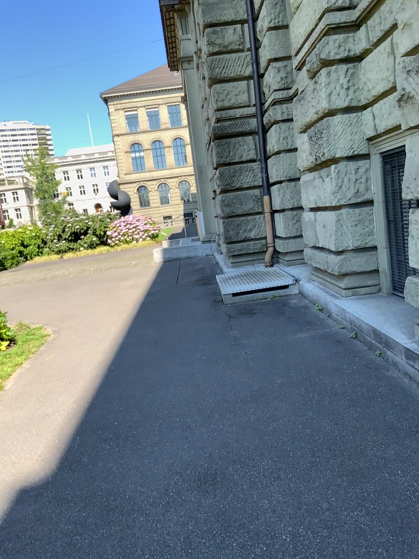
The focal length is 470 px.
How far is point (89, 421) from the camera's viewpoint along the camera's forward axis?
3.56 metres

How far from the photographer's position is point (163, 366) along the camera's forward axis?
453 cm

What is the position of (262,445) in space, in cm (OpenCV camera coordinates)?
(33, 106, 287)

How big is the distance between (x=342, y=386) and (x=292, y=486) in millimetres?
1297

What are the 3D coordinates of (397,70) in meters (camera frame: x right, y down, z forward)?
(1.36, -1.47, 3.37)

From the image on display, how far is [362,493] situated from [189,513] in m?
0.86

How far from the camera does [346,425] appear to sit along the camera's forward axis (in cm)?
296

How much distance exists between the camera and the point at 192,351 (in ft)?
16.0

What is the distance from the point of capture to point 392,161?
15.8ft

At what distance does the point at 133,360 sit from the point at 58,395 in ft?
2.88

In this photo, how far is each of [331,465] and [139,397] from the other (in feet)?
5.93

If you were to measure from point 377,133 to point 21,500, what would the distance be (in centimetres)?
432

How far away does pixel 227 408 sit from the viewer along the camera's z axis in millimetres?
3467

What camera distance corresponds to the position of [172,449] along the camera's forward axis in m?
2.96

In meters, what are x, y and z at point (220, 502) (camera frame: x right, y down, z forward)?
(0.06, 1.17, 2.38)

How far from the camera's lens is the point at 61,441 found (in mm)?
3275

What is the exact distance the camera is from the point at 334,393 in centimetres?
346

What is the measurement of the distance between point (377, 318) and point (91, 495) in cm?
300
